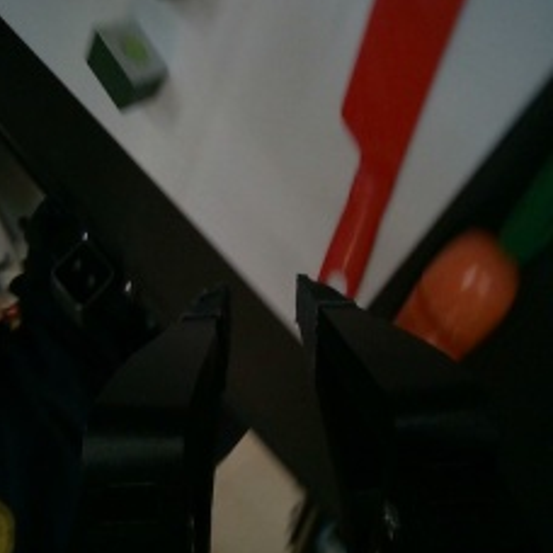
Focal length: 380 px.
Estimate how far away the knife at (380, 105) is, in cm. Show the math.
Physical span ≈ 3.9 cm
Edges: (345, 92), (418, 119)
Apparent span = √((418 − 345)² + (119 − 92)²) = 78 px
Depth = focal length × physical span / apparent span = 380 × 3.9 / 78 = 19.0 cm
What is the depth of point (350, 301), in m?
0.116
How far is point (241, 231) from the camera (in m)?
0.277
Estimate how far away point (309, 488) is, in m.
0.335
